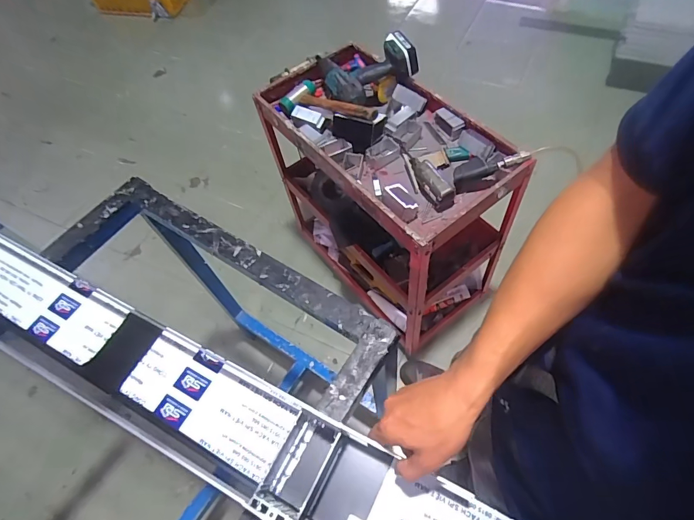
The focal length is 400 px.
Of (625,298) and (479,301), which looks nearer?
(625,298)

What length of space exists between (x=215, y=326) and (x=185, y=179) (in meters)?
0.781

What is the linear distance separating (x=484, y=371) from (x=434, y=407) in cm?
6.0

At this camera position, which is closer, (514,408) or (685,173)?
(685,173)

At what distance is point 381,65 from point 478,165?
0.381m

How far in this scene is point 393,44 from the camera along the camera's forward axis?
100.6 centimetres

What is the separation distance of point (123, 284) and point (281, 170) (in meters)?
0.908

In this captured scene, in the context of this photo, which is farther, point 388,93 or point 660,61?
point 660,61

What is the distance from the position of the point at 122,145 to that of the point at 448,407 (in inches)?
88.38

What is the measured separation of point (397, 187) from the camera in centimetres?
90.6

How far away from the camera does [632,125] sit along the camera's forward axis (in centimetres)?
29.3

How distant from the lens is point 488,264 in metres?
1.307

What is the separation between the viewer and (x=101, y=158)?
2072 mm

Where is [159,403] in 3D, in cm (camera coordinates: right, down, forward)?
(-24.1, 18.4, 53.4)

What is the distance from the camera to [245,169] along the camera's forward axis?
1991 millimetres

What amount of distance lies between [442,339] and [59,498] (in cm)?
130.6

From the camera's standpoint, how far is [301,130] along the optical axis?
3.298ft

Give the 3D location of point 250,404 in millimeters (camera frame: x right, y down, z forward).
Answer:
(-122, 183, 519)

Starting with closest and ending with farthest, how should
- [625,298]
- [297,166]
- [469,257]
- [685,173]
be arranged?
[685,173] < [625,298] < [469,257] < [297,166]

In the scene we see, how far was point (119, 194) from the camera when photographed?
81.2 centimetres

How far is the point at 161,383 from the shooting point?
548 mm

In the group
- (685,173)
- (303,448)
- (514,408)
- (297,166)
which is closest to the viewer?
(685,173)

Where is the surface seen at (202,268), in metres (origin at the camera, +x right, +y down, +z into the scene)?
(-0.382, 0.021, 1.086)
